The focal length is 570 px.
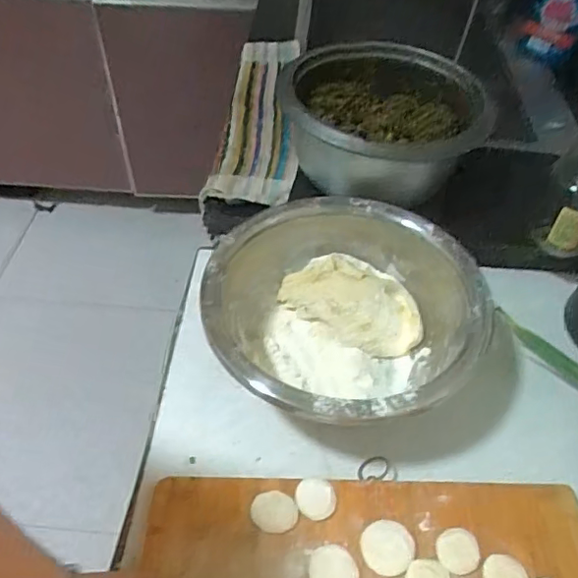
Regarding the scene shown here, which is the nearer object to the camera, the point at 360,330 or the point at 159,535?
the point at 159,535

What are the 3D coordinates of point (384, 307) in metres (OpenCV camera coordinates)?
(0.102, 0.019, 0.613)

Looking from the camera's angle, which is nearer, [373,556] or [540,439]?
[373,556]

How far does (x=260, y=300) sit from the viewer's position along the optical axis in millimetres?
647

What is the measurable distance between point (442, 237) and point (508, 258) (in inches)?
5.43

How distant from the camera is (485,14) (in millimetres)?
1154

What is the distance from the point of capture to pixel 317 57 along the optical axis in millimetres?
716

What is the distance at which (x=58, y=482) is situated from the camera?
135.8 cm

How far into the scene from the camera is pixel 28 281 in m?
1.634

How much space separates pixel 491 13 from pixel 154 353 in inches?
44.82

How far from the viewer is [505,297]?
0.730 meters

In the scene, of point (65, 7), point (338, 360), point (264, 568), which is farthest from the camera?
point (65, 7)

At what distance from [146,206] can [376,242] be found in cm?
127.5

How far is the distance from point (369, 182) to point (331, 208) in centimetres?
7.5

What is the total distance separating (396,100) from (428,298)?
269mm

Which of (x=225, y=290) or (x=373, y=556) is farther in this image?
(x=225, y=290)

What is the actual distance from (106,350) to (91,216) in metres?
0.435

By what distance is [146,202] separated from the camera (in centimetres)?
179.0

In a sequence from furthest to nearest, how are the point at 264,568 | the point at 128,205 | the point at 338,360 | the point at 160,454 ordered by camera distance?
the point at 128,205 > the point at 338,360 > the point at 160,454 > the point at 264,568

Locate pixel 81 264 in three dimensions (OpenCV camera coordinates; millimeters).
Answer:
(-597, -69, 1649)

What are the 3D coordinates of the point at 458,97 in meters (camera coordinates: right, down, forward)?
(0.209, -0.236, 0.708)

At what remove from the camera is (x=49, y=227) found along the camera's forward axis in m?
1.737

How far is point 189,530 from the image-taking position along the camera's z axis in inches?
18.89
